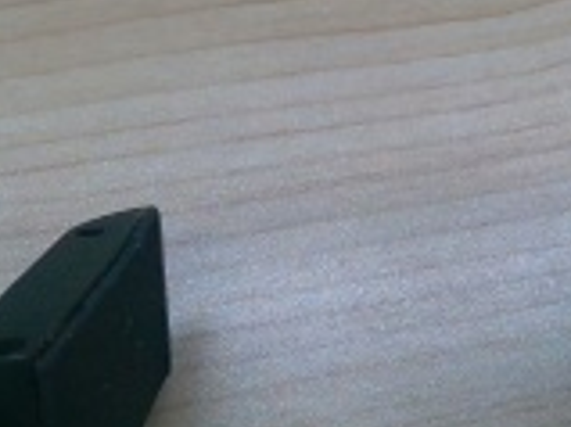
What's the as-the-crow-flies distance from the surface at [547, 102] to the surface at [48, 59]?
87 mm
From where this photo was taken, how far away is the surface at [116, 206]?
125 mm
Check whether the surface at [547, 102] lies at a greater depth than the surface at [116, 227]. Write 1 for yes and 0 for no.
1
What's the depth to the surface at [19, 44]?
141 mm
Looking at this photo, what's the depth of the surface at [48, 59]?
139 mm
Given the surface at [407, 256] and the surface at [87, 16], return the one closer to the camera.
the surface at [407, 256]
